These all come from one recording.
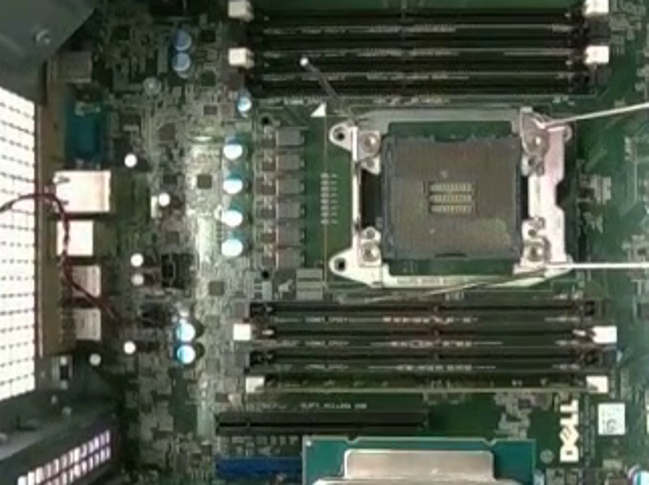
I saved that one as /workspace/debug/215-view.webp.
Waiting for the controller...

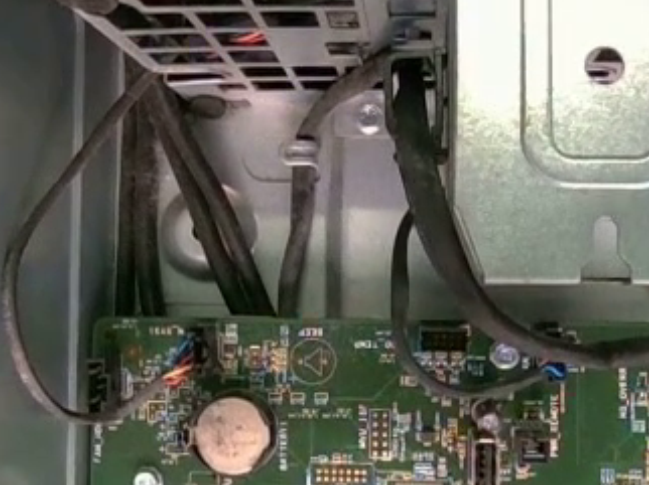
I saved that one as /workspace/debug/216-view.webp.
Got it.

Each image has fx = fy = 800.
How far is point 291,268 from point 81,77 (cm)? 7.6 centimeters
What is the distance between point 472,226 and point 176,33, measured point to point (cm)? 8.4 centimeters
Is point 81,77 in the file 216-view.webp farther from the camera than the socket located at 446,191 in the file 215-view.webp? no
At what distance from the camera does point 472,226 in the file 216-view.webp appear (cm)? 13.1 centimeters
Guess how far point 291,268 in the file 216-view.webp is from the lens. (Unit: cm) 22.8 centimeters
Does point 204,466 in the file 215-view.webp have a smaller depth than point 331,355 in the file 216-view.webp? no
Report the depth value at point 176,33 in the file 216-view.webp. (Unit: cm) 17.6 centimeters
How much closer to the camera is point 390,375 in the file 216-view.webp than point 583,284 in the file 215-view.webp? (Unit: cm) 12.3 centimeters
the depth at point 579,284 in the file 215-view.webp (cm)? 33.4 centimeters
